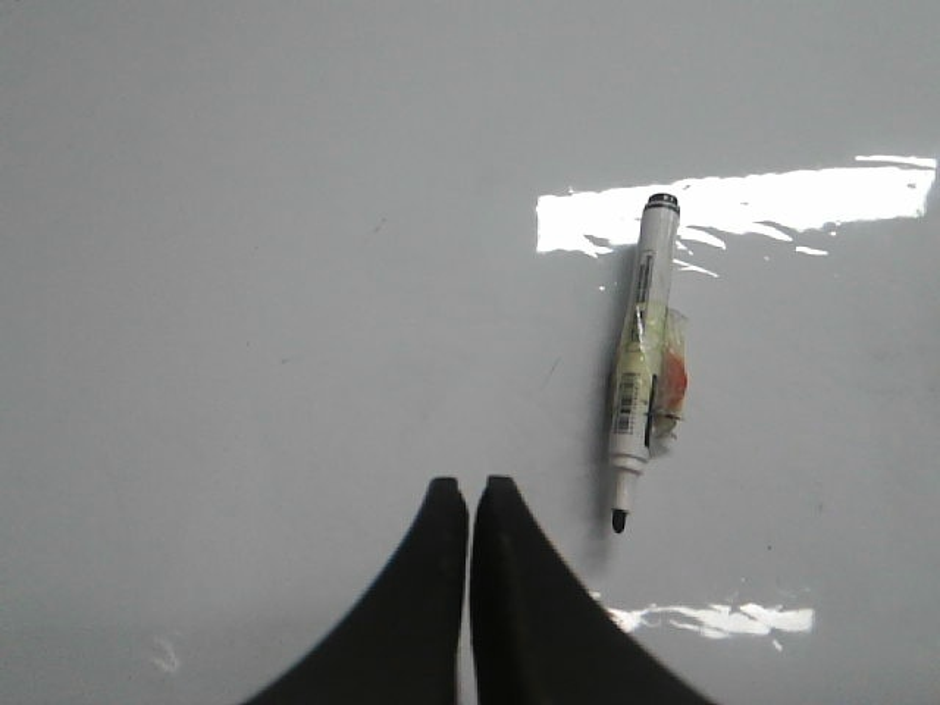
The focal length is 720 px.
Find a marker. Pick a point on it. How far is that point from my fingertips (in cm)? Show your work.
Where the fingertips would meet: at (468, 529), depth ≈ 11.6 cm
Marker: at (644, 323), depth ≈ 28.2 cm
Forward = object depth - fingertip depth = 28.2 - 11.6 = 16.6 cm
Right of the fingertips ≈ 6.8 cm
Down from the fingertips ≈ -3.3 cm
Distance = √(forward² + right² + down²) = √(16.6² + 6.8² + (-3.3)²) = 18.2 cm
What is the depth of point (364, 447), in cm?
28.8
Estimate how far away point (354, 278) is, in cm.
31.8
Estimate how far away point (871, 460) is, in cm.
28.4
